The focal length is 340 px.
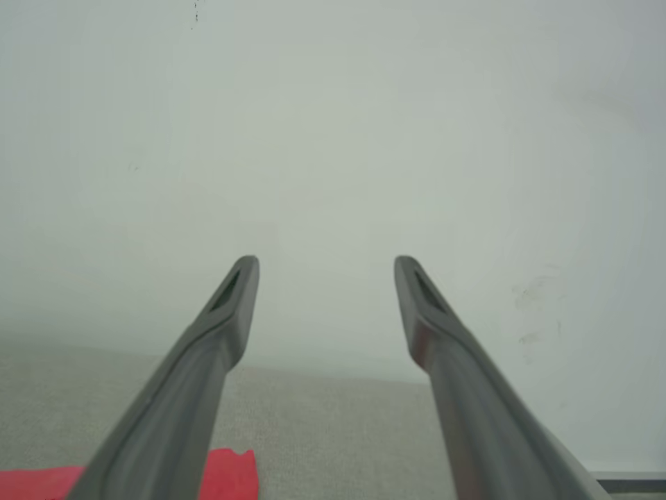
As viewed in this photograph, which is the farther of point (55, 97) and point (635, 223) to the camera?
point (635, 223)

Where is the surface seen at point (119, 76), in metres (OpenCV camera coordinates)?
(-0.349, -0.284, 0.532)

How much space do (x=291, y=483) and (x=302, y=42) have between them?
58.6 cm

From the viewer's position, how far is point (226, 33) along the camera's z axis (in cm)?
52.6

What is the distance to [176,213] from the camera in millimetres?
579

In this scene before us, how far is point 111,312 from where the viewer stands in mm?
609

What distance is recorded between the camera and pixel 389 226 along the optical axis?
1.979 feet

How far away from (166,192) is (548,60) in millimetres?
678

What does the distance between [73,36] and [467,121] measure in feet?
2.17

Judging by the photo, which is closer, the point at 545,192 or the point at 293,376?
the point at 293,376

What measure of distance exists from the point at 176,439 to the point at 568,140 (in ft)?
2.37

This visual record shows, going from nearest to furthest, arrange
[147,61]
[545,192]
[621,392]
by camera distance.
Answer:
1. [147,61]
2. [545,192]
3. [621,392]

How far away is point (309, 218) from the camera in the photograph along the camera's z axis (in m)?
0.59

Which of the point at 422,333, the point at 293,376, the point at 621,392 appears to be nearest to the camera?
the point at 422,333

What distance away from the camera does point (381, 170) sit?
0.58 meters

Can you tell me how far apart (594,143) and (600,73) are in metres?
0.12

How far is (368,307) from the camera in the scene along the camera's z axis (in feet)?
2.07

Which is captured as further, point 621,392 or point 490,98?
point 621,392

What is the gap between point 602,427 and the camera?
71.4 centimetres

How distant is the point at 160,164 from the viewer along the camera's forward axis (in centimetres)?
56.3

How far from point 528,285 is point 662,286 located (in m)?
0.28

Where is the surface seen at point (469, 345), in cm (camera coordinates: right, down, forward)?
(3.0, 2.1, 7.5)

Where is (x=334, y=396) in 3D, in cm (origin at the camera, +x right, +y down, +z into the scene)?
(0.1, 18.7, 43.3)
